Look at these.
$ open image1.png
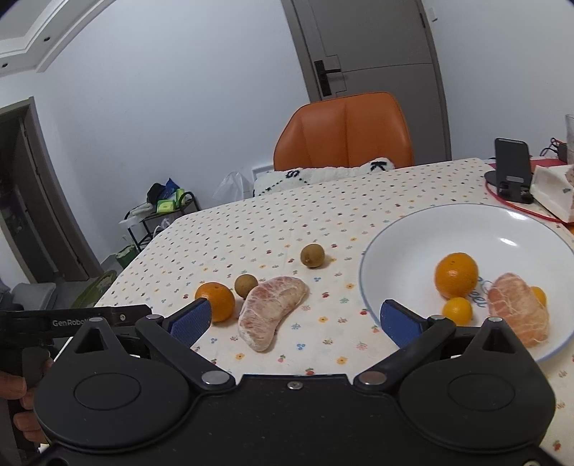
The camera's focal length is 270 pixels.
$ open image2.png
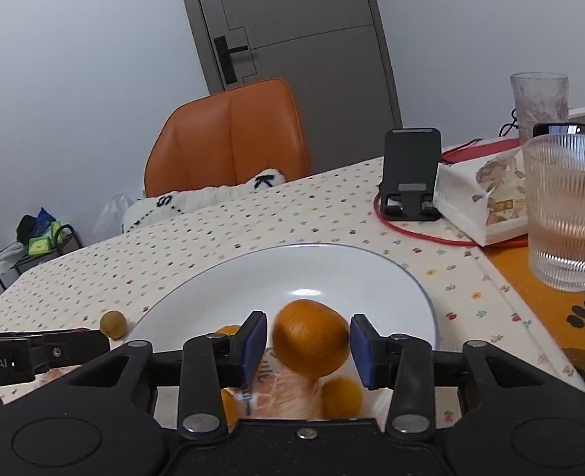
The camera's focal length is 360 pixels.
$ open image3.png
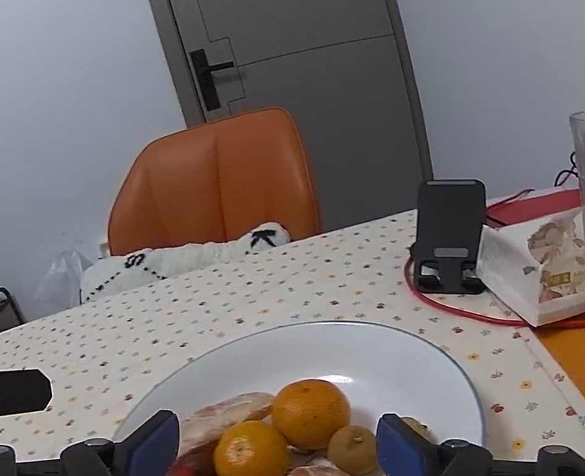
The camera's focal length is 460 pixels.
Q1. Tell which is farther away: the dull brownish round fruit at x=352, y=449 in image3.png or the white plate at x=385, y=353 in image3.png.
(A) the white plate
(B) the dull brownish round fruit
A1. (A)

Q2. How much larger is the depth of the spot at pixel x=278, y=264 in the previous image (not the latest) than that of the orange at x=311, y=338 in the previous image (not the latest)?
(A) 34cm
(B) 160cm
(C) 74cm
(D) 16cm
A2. (D)

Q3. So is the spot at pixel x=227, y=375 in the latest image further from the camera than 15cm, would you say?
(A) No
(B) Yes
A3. (B)

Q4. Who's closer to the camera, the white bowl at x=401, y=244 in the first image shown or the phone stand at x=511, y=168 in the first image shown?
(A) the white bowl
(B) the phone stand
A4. (A)

